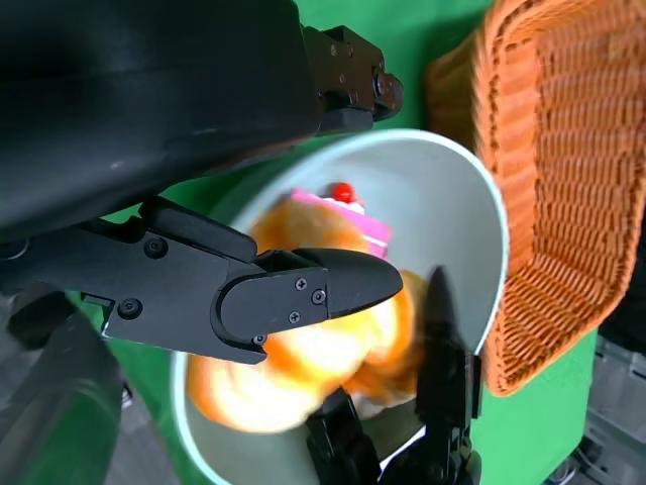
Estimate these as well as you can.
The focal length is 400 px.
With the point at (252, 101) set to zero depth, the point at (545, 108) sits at 25.5 cm.
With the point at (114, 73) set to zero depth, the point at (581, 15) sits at 22.0 cm.
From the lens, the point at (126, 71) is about 6.5 cm away.
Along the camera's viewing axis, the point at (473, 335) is 27.1 cm out.
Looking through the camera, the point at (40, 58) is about 5.9 cm away.
